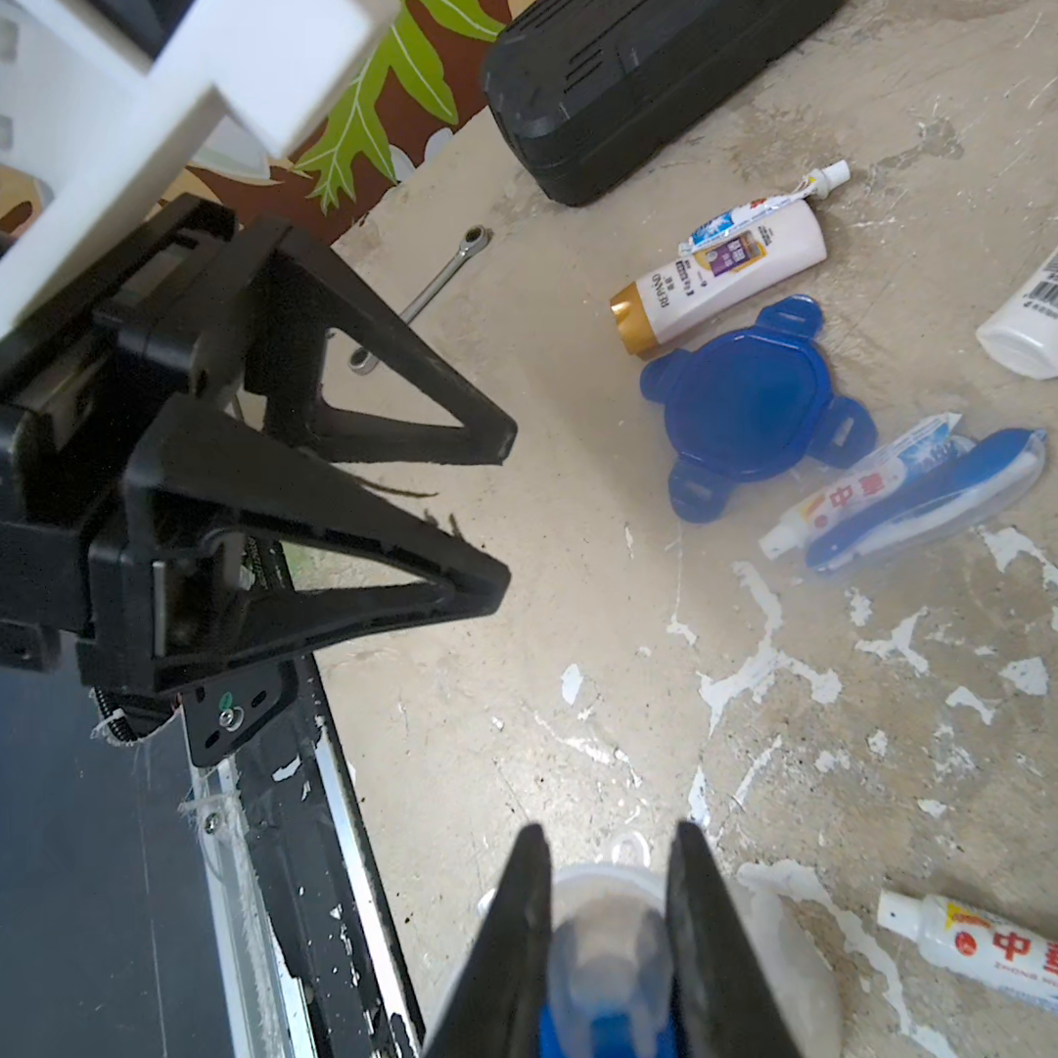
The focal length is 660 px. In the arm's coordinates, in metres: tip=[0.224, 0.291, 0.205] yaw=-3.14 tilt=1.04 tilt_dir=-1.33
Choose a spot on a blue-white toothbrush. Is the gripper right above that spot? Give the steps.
Blue-white toothbrush: at (931, 505)
Going straight down, the gripper lands at: (796, 890)
Offset right in the picture ≈ 0.075 m
Offset up in the picture ≈ 0.131 m
Picture right, in the arm's axes = (cos(yaw), sin(yaw)) = (cos(-3.14), sin(-3.14)) = (-1.000, -0.002)
Picture up, in the arm's axes = (-sin(yaw), cos(yaw)) = (0.002, -1.000)
Move = offset right × picture right + offset up × picture up = 0.075 × (-1.000, -0.002) + 0.131 × (0.002, -1.000) = (-0.075, -0.131) m
Target = tip + move = (0.224, 0.291) + (-0.075, -0.131) = (0.149, 0.160) m
Length of the move = √((-0.075)² + (-0.131)²) = 0.151 m
Lined up (within 0.02 m)? 0.151 ≥ 0.02, so no
